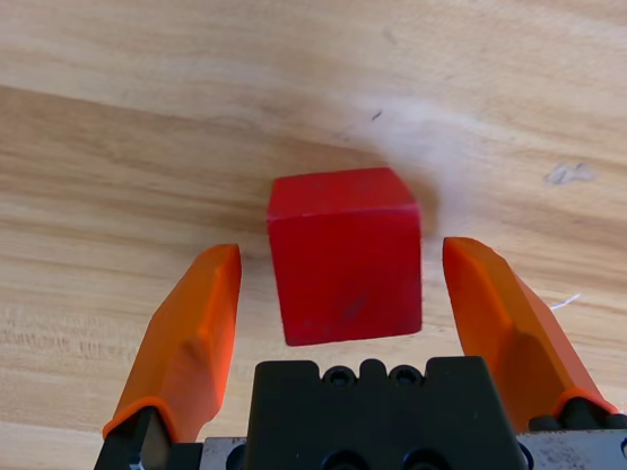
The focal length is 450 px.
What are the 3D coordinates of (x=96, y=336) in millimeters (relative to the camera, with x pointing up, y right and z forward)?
(-39, -84, 172)

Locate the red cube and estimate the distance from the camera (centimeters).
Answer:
[346,255], 11.5 centimeters

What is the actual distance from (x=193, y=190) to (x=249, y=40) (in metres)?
0.052

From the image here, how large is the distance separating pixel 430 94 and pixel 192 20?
0.251ft

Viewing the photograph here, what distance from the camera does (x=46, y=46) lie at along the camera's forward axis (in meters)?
0.133

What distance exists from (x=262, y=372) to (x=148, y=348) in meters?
0.032

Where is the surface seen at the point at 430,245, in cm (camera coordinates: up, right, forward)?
(-0.4, 4.3, 16.2)

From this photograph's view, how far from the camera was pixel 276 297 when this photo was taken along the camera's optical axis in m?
0.168

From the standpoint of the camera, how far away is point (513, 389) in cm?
10.4

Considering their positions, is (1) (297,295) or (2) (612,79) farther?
(2) (612,79)

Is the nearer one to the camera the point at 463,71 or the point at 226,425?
the point at 463,71

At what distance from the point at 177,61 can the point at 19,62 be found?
4.8cm

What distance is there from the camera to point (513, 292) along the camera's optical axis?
0.368 feet

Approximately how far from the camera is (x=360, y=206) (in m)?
0.113

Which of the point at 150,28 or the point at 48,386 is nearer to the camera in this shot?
the point at 150,28

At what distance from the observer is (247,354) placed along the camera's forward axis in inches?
6.98

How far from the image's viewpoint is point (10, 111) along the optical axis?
13.9cm

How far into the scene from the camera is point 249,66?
13.7cm
